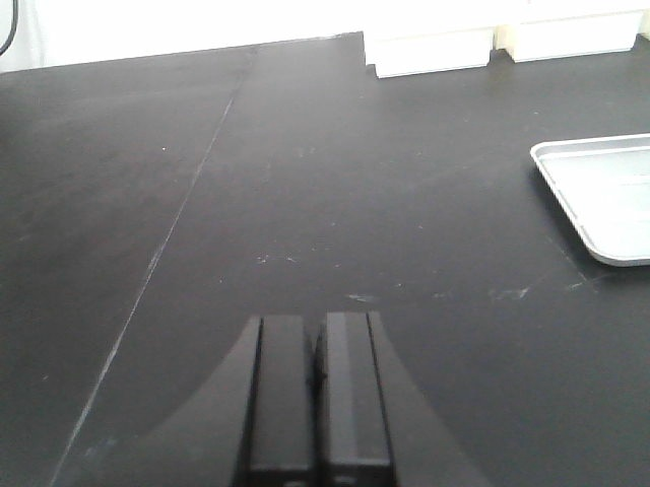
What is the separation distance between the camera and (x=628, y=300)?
28.0 centimetres

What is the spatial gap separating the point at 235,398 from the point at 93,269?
31.9 cm

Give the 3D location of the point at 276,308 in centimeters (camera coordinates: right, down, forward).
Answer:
(-2.4, 5.4, 31.0)

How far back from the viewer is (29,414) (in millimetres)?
267

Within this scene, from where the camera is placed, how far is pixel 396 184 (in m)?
0.407

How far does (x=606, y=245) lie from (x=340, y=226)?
0.172m

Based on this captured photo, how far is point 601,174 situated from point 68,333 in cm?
38.7

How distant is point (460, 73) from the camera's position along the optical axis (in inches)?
22.79

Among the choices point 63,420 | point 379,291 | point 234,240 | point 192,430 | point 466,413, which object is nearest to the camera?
point 192,430

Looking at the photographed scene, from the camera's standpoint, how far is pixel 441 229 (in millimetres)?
352

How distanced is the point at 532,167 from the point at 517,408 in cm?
22.3

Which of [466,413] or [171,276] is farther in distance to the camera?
[171,276]

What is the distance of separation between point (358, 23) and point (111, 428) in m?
0.678

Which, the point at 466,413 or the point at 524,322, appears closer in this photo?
the point at 466,413

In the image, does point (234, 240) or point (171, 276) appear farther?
point (234, 240)

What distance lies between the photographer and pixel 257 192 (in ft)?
1.393

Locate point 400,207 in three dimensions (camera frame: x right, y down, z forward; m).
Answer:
(0.065, -0.012, 0.380)

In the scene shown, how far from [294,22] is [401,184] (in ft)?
1.551

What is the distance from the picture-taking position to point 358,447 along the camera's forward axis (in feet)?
0.236

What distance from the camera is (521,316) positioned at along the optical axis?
0.281 meters

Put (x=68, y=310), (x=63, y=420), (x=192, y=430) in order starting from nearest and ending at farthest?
(x=192, y=430) → (x=63, y=420) → (x=68, y=310)

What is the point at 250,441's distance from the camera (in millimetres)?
75

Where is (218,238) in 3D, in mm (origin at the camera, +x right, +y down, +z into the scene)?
(-73, 12, 376)
